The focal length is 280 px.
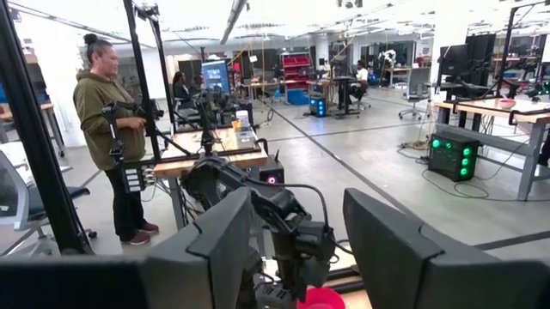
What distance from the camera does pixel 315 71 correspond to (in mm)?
5873

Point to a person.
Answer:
(104,129)

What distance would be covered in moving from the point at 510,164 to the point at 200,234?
12.793 feet

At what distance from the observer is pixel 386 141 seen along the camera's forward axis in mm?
4834

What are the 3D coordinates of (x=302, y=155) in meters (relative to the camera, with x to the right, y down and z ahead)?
(0.466, 0.041, 4.412)

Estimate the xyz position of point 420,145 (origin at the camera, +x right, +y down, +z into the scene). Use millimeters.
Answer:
(2280, -119, 4305)

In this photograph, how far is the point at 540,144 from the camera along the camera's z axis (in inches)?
100.45

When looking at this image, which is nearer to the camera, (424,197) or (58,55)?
(424,197)

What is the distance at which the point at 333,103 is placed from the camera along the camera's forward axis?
626.9cm

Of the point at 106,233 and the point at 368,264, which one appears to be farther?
the point at 106,233

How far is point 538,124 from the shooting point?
252.4 cm

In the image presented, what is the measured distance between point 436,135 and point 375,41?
2997mm

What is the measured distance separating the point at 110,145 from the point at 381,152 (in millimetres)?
3655

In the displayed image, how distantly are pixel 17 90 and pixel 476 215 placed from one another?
3183 millimetres

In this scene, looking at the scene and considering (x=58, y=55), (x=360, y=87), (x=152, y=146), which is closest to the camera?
(x=152, y=146)

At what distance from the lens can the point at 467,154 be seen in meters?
3.108

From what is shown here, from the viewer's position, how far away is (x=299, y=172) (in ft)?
12.500

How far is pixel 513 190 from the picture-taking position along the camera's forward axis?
288.8 centimetres
